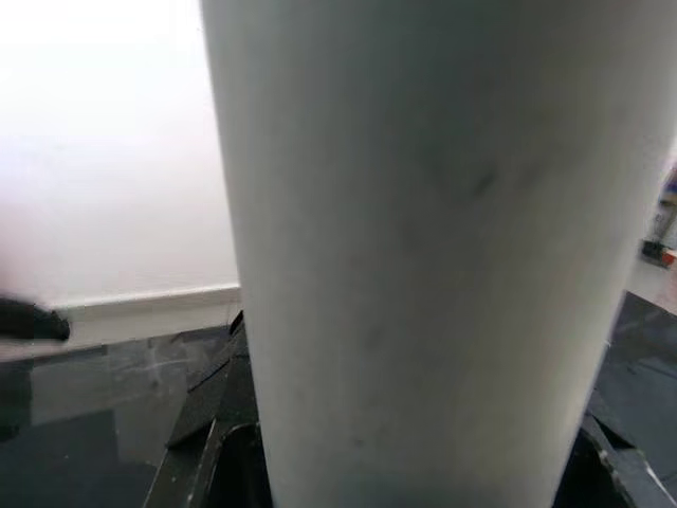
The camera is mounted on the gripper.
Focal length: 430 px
Query: depth from camera for the leg at (423, 243)
[A] 0.04 m
[B] 0.02 m
[C] 0.01 m
Result: [A] 0.04 m
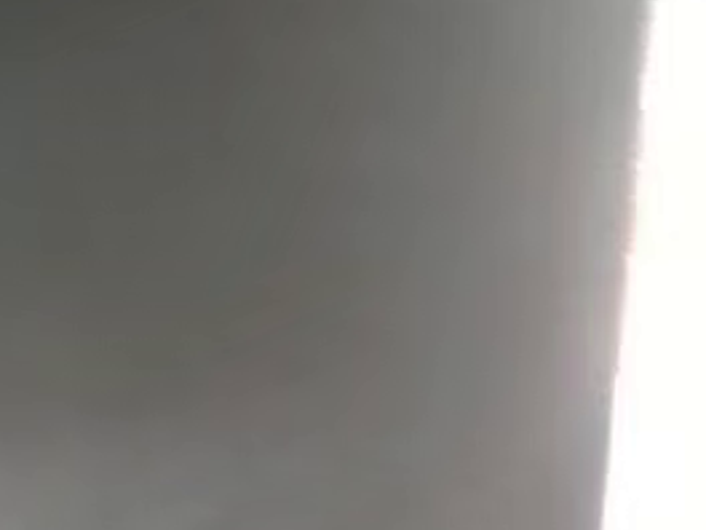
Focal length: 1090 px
Query: depth from camera for the leg at (57, 360)
[A] 0.09 m
[B] 0.04 m
Result: [B] 0.04 m
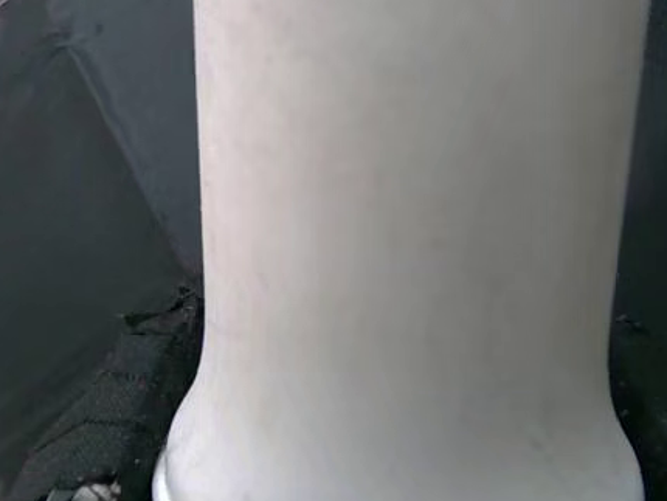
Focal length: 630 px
Query: depth from camera for pixel (211, 269)
[A] 0.02 m
[B] 0.03 m
[C] 0.06 m
Result: [C] 0.06 m
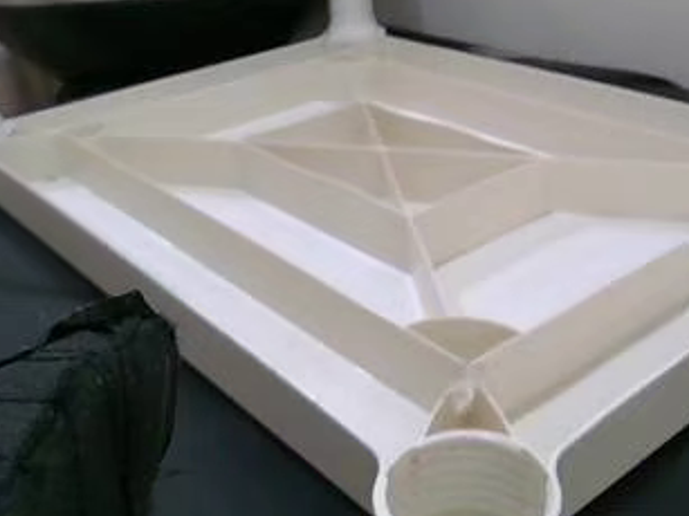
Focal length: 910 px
Query: depth from camera for pixel (510, 487)
[A] 0.29 m
[B] 0.57 m
[C] 0.14 m
[D] 0.07 m
Result: [A] 0.29 m
